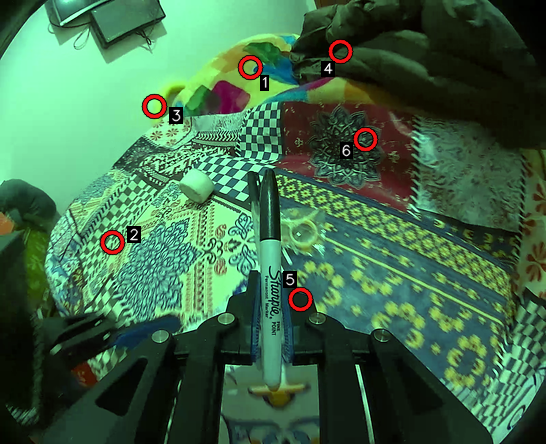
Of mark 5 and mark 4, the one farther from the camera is mark 4.
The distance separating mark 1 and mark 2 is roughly 51.3 centimetres.
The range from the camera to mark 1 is 43.6 centimetres.
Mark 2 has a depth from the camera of 27.2 centimetres.
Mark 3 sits 95.4 centimetres from the camera.
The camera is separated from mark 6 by 22.8 centimetres.
